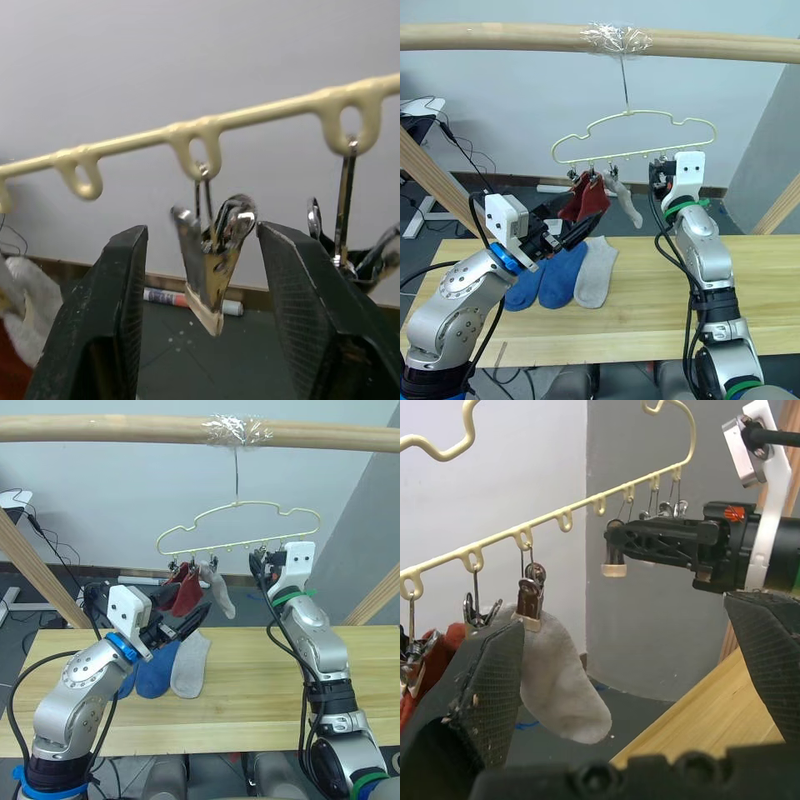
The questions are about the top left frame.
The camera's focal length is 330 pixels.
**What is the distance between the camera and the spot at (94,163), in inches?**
About 4.4 in

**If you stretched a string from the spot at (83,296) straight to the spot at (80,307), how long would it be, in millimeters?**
About 3 mm

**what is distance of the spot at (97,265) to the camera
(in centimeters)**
About 7.5 cm

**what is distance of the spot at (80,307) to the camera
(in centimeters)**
About 6.4 cm

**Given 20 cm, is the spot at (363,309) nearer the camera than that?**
Yes

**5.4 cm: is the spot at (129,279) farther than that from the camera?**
Yes

